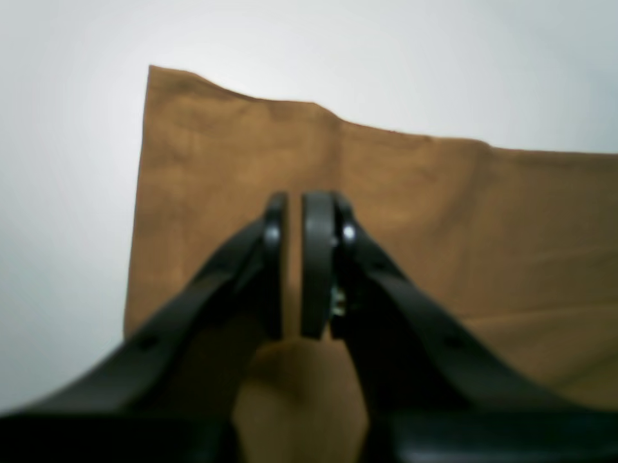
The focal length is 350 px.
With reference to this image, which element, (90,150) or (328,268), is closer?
(328,268)

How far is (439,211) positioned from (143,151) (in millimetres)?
151

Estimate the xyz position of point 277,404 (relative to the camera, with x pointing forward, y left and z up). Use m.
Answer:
(0.161, 0.015, -0.080)

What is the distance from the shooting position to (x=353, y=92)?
0.610ft

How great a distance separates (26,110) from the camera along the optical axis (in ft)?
0.48

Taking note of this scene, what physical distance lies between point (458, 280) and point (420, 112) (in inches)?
3.71

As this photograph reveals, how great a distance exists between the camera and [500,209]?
20.6cm

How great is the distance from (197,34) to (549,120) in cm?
20.8

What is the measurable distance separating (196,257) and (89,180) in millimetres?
56

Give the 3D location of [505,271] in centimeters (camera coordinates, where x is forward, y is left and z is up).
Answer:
(20.5, -11.5, -2.3)

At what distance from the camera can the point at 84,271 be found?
5.69 inches

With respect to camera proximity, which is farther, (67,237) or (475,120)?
(475,120)

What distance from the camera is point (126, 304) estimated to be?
14.6 cm

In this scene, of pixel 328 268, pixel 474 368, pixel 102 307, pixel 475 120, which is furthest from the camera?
pixel 475 120

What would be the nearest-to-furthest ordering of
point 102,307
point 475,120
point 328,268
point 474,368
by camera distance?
1. point 474,368
2. point 328,268
3. point 102,307
4. point 475,120

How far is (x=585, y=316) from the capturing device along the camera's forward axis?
0.21 meters

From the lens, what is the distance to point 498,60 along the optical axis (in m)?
0.21

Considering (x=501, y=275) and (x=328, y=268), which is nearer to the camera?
(x=328, y=268)

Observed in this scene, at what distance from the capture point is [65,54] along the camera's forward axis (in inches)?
6.09

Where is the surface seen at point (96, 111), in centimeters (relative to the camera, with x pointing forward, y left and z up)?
(15.5, 9.5, 5.4)

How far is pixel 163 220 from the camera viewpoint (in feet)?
0.51

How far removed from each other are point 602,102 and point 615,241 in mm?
91

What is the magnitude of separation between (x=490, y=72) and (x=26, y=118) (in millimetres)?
241
